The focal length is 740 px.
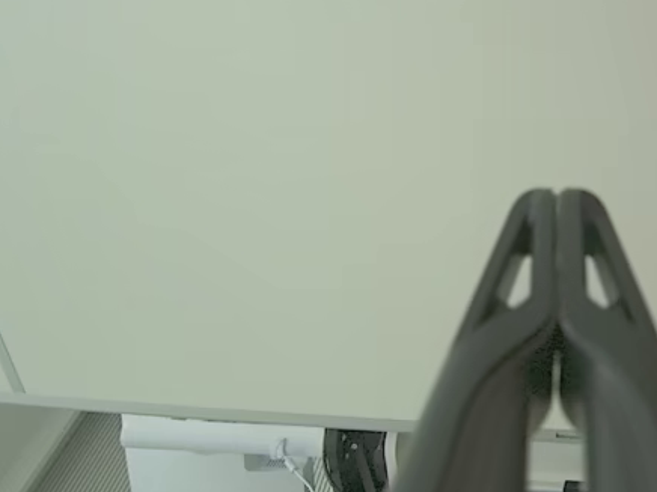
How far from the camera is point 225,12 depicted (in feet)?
2.487

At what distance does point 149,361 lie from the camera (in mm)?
1091

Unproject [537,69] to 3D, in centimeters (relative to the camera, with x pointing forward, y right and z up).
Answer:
(69.7, 19.8, 17.4)

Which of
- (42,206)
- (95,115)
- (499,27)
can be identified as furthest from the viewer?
(42,206)

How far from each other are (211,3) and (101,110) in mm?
185

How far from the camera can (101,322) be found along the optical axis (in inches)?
41.99

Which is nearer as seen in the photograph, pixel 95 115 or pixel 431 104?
pixel 431 104

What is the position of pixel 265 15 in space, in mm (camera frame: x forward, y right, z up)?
(748, -61, 225)

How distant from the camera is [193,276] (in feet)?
3.211

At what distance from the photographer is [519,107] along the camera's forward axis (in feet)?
2.384

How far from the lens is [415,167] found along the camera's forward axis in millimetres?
803

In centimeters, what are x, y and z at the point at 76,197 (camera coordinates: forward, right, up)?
(95.0, -27.5, 5.8)

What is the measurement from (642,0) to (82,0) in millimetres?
543

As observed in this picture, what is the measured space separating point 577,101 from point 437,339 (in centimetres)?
37.0

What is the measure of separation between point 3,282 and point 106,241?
6.51 inches

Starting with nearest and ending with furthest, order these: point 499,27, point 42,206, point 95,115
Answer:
point 499,27 < point 95,115 < point 42,206

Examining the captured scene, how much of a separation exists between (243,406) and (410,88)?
548 millimetres

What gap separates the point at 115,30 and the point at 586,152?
488 mm

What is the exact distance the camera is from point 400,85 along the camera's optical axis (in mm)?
750

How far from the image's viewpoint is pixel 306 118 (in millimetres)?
803

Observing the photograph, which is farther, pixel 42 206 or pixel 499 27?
pixel 42 206

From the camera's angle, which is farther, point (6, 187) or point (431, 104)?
point (6, 187)

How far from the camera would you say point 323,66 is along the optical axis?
764 mm
